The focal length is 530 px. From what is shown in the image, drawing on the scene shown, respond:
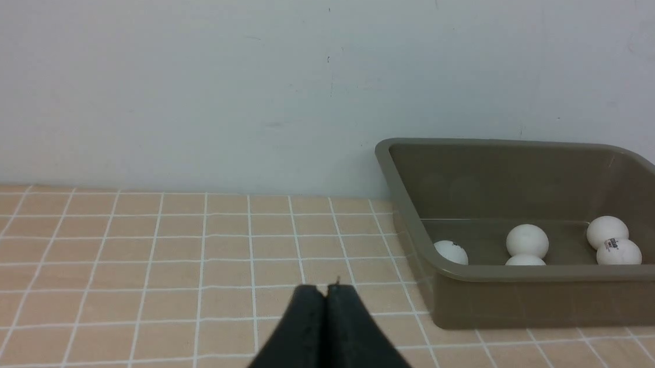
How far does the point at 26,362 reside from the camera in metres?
0.375

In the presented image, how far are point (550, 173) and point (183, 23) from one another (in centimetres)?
42.1

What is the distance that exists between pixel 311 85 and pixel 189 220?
191 millimetres

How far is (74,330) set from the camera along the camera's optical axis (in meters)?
0.406

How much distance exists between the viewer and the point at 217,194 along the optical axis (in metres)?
0.599

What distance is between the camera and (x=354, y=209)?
23.60 inches

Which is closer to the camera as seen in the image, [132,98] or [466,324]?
[466,324]

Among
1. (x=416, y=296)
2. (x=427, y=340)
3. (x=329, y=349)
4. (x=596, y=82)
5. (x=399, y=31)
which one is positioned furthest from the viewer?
(x=596, y=82)

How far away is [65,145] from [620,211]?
605 millimetres

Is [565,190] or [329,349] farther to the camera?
[565,190]

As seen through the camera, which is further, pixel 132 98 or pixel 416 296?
pixel 132 98

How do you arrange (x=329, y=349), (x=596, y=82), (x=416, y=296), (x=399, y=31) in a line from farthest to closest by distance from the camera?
(x=596, y=82), (x=399, y=31), (x=416, y=296), (x=329, y=349)

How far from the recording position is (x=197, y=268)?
1.593 ft

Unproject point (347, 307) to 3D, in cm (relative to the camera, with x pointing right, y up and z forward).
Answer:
(0.4, -2.4, 10.2)

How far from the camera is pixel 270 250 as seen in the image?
0.520 m

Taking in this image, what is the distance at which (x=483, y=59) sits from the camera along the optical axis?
0.558 m

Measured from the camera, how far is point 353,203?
61.2 cm

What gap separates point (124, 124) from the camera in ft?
1.820

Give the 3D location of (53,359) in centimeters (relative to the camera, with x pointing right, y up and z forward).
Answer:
(-20.1, -12.9, 38.1)

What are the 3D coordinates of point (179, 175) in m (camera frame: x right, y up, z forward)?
(-0.168, 0.010, 0.593)

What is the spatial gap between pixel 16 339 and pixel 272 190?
302 millimetres

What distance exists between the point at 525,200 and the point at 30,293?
508mm

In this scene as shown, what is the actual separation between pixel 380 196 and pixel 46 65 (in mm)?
383
